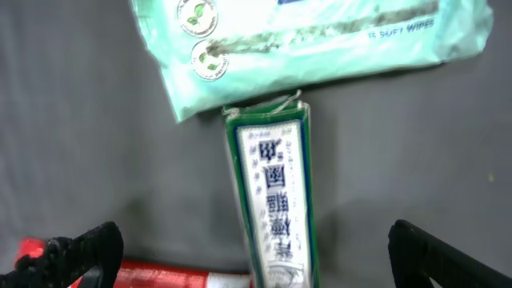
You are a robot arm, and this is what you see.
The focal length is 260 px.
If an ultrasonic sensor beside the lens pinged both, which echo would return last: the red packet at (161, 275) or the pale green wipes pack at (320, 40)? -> the red packet
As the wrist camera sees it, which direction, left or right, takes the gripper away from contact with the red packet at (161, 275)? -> right
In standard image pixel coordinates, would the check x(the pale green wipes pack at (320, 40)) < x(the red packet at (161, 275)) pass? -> no
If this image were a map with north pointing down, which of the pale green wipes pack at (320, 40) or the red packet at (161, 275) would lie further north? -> the red packet
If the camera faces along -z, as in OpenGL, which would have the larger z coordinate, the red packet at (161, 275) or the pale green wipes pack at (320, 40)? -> the pale green wipes pack
